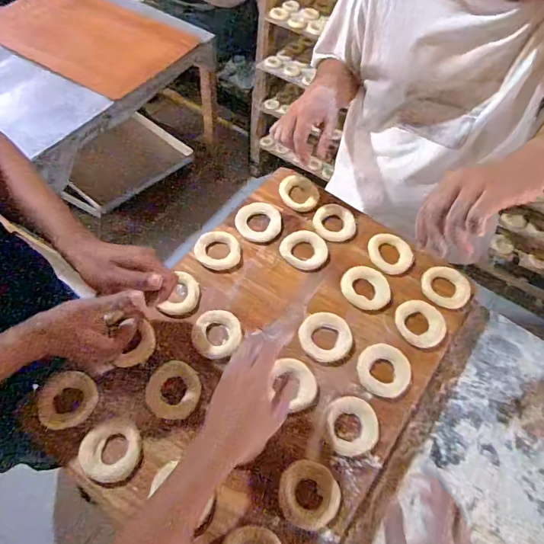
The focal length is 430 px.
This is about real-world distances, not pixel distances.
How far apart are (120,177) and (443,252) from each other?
5.023ft

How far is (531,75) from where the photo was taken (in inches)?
27.21

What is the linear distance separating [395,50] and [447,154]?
0.689ft

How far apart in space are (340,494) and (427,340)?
10.51 inches

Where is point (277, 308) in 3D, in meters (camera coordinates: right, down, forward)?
(0.009, 0.060, 0.692)

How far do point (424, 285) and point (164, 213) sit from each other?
1514 millimetres

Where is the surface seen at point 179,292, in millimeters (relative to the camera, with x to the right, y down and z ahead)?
(-148, 34, 683)

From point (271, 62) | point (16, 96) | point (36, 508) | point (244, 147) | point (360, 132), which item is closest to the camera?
point (360, 132)

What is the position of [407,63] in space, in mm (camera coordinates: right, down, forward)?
(243, -375, 767)

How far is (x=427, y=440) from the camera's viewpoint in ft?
2.13

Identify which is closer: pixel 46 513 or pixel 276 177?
pixel 276 177

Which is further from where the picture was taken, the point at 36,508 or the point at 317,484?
the point at 36,508

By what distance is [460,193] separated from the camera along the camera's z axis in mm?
472

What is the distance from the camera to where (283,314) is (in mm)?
686

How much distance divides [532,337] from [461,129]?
39.8cm

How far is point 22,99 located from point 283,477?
1.33 metres

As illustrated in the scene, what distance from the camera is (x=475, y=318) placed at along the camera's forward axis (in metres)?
0.76

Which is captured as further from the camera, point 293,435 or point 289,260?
point 289,260

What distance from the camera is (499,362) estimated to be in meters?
0.72

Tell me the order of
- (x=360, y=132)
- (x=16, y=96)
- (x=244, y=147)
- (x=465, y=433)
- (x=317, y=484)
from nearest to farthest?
1. (x=317, y=484)
2. (x=465, y=433)
3. (x=360, y=132)
4. (x=16, y=96)
5. (x=244, y=147)

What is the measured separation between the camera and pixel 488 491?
1.996 ft

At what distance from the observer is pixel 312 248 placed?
29.67 inches

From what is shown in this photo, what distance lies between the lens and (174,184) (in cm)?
199.7
